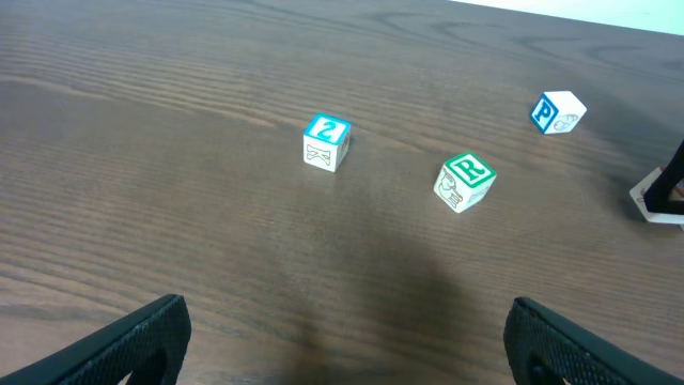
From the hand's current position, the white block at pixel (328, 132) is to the left.
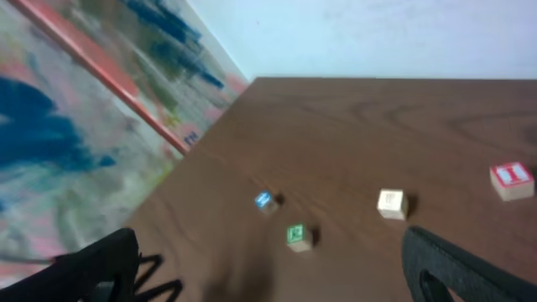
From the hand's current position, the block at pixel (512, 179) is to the right.
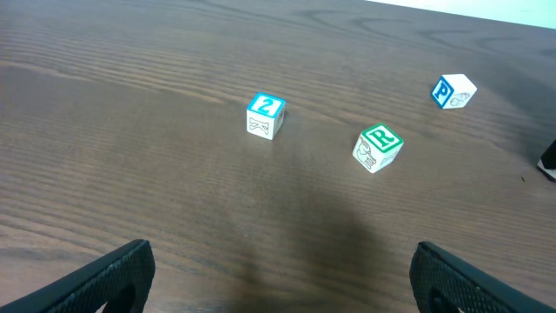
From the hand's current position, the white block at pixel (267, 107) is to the left.
